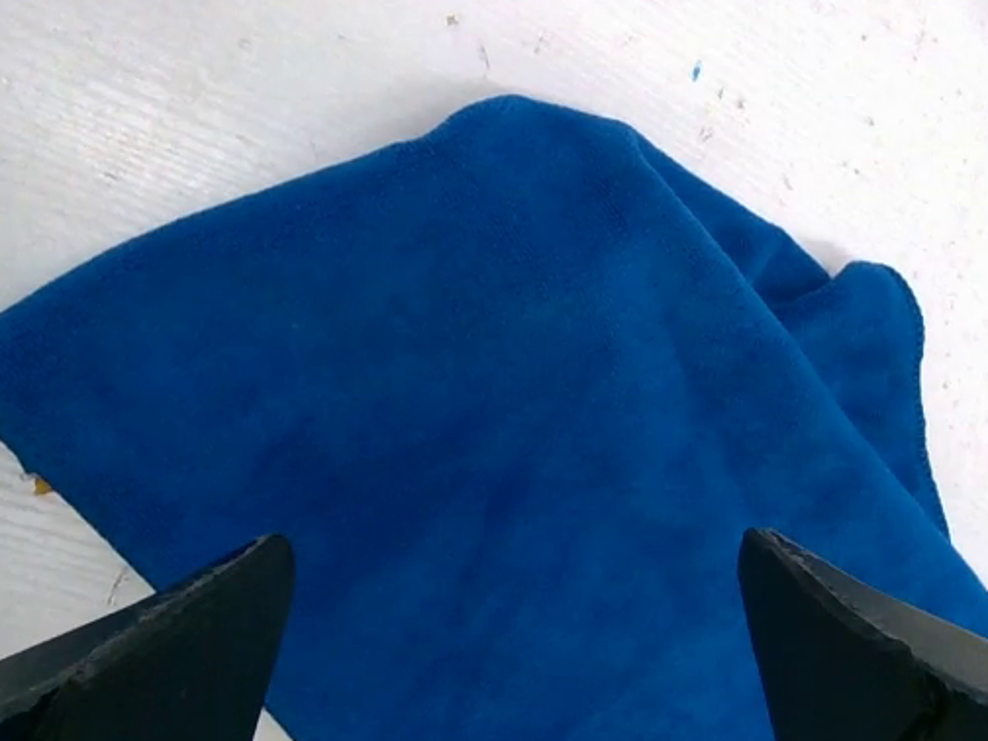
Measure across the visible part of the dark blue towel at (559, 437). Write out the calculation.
Physical size ≈ 20.9 cm
Endpoints: (275, 709), (778, 229)
Size in the image = sqrt((778 - 275)^2 + (709 - 229)^2) = 695 px
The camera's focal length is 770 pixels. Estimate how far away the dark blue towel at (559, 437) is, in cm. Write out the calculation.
Depth = focal length * physical size / size in the image = 770 * 20.9 / 695 = 23.2 cm
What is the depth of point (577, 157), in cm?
21.5
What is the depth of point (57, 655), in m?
0.087
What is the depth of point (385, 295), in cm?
20.9
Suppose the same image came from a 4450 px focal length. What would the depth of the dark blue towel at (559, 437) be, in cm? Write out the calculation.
Depth = focal length * physical size / size in the image = 4450 * 20.9 / 695 = 133.8 cm
